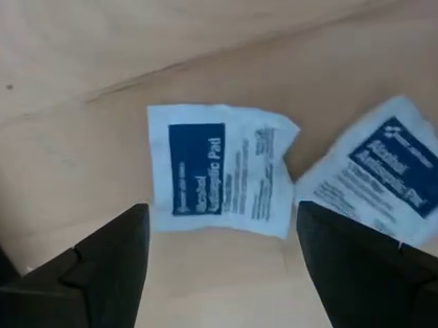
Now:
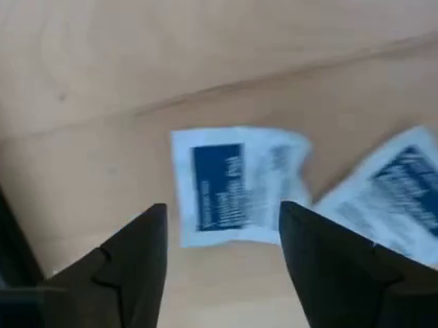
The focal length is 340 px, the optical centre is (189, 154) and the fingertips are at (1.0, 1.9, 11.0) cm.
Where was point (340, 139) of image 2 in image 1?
[316, 114]
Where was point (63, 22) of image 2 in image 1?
out of view
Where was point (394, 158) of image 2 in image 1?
[375, 132]
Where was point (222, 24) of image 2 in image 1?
out of view
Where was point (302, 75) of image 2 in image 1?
[271, 44]
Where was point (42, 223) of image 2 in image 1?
[11, 220]
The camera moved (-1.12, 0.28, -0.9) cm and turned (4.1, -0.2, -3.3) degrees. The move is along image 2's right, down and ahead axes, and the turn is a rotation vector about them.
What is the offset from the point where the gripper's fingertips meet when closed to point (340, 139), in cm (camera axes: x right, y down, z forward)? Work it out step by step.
Same point in image 1: (316, 114)
Lens distortion: small
Without the rotation = (316, 114) rotated by (-4.1, 0.2, 3.3) degrees = (318, 146)
Shift in x = 318 − 340 = -22 px
Pixels from centre = 318 − 189 = 129 px
Depth = (focal length × move right − pixels from centre × move ahead) ÷ shift = (340 × (-1.12) − 129 × (-0.9)) ÷ (-22) = (-380.8 − (-116.1)) ÷ (-22) = -264.7 ÷ (-22) = 12.0 cm
Right of the camera = (x − centre x) × depth ÷ focal length = (340 − 189) × 12.0 ÷ 340 = 5.3 cm
Down from the camera = (y − centre y) × depth ÷ focal length = (139 − 154) × 12.0 ÷ 340 = -0.5 cm
From the fingertips = (right, down, depth) − fingertips = (5.3, -0.5, 12.0) − (1.0, 1.9, 11.0) = (4.3, -2.4, 1.0) cm
Would closing now pinch that exact spot? no
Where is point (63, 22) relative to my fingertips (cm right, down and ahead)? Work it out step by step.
Same point in image 1: out of view, so can't triangulate
Depth ≈ 11.3 cm
Right of the camera = (x − centre x) × depth ÷ focal length = (63 − 189) × 11.3 ÷ 340 = -4.2 cm
Down from the camera = (y − centre y) × depth ÷ focal length = (22 − 154) × 11.3 ÷ 340 = -4.4 cm
From the fingertips = (right, down, depth) − fingertips = (-4.2, -4.4, 11.3) − (1.0, 1.9, 11.0) = (-5.2, -6.3, 0.3) cm
Would closing now pinch that exact spot? no
